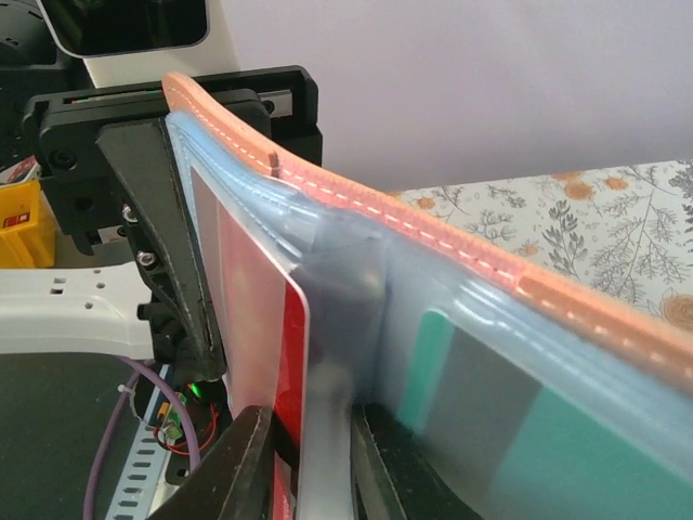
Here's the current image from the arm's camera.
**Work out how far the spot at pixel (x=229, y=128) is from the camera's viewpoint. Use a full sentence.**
From the viewpoint of this photo, the spot at pixel (x=229, y=128) is 3.4in away.

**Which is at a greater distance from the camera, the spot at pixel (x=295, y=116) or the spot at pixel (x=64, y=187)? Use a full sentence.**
Of the pair the spot at pixel (x=295, y=116) and the spot at pixel (x=64, y=187), the one farther out is the spot at pixel (x=295, y=116).

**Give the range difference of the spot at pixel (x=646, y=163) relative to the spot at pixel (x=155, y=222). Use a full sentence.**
Along the optical axis, the spot at pixel (x=646, y=163) is offset behind the spot at pixel (x=155, y=222) by 18.0in.

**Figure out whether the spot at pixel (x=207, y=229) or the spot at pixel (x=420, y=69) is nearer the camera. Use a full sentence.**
From the camera's viewpoint, the closer of the spot at pixel (x=420, y=69) and the spot at pixel (x=207, y=229) is the spot at pixel (x=207, y=229).

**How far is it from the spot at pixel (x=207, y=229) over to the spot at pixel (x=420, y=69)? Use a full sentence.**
The real-world distance between the spot at pixel (x=207, y=229) and the spot at pixel (x=420, y=69) is approximately 18.5in.

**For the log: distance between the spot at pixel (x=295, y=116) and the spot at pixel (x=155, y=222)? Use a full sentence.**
Measured in 3D, the distance from the spot at pixel (x=295, y=116) to the spot at pixel (x=155, y=222) is 2.8in.

